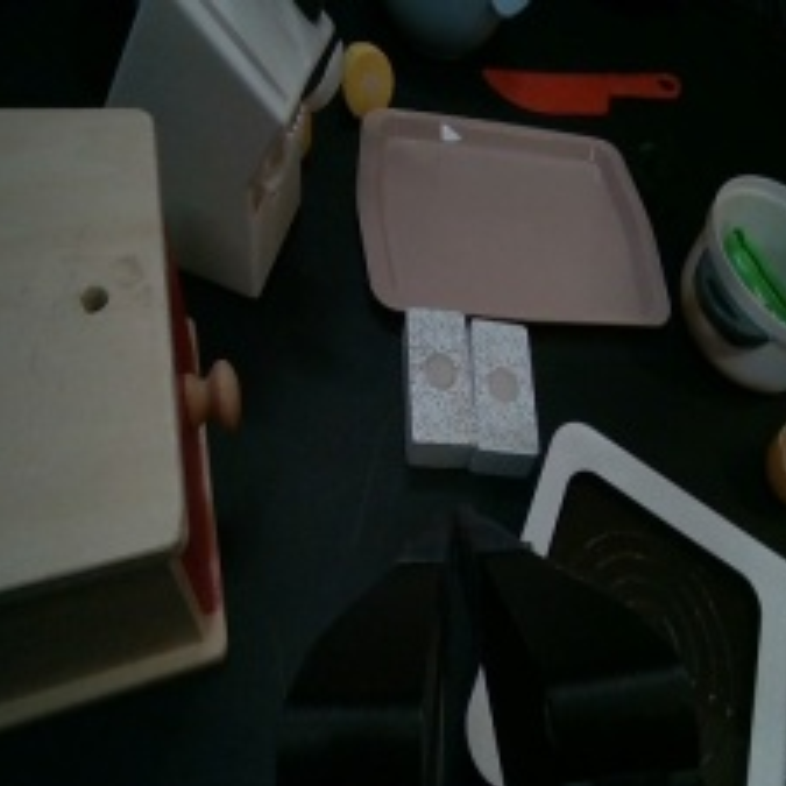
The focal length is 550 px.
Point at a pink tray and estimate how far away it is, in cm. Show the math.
Position in the image: (483, 218)
Edge pixels: (358, 206), (651, 232)
Size in the image = √((651 - 358)² + (232 - 206)²) = 294 px
Actual size ≈ 24.7 cm
Distance from the camera = focal length · actual size / size in the image = 550 · 24.7 / 294 = 46.2 cm
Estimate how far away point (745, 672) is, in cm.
28.6
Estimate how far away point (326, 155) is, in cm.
43.4
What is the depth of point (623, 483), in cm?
31.6
